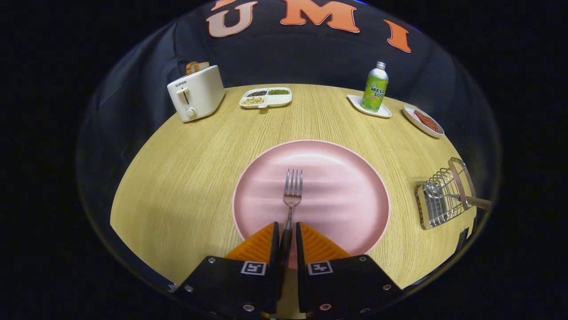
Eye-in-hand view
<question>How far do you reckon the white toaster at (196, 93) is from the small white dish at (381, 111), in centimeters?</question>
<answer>55.8 cm.</answer>
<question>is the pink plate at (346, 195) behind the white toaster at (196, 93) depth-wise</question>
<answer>No.</answer>
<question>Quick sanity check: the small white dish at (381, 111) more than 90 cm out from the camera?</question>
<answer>No.</answer>
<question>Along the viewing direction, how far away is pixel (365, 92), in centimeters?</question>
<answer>33.8 cm.</answer>
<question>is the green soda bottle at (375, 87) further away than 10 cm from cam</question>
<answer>Yes.</answer>
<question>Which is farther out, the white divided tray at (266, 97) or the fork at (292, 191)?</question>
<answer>The white divided tray.</answer>
